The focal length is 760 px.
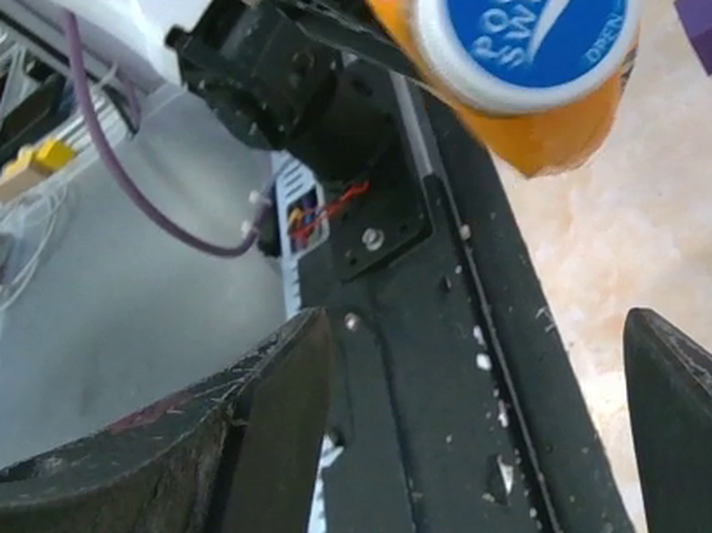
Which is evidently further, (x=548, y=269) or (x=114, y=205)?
(x=114, y=205)

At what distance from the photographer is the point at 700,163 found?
1.172 ft

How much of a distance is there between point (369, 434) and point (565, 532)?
0.410 ft

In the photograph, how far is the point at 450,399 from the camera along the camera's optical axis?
0.398m

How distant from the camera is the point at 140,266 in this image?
2.211 feet

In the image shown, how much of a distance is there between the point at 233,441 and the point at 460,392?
31.1cm

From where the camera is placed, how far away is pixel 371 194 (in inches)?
19.84

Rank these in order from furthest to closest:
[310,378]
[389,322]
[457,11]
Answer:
[389,322], [310,378], [457,11]

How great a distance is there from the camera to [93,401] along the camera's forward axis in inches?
24.42

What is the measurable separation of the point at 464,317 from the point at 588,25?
1.079 ft

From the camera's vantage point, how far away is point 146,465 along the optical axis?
8.0 cm

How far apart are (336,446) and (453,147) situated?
20.3cm

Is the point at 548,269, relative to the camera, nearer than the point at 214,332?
Yes

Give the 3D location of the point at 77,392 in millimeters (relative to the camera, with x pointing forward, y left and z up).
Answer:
(643, 211, -96)

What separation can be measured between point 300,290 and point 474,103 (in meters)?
0.418

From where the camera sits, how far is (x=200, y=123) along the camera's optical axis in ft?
2.379

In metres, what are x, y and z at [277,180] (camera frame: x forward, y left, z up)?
(0.598, 0.057, 0.066)

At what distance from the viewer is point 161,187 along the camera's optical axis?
715 millimetres

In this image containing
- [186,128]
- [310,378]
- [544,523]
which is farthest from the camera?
[186,128]

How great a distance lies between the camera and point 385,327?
0.449 m

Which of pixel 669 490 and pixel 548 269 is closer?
pixel 669 490

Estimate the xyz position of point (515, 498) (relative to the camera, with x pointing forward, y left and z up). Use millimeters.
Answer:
(349, -74, -108)

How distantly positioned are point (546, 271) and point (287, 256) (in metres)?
0.209
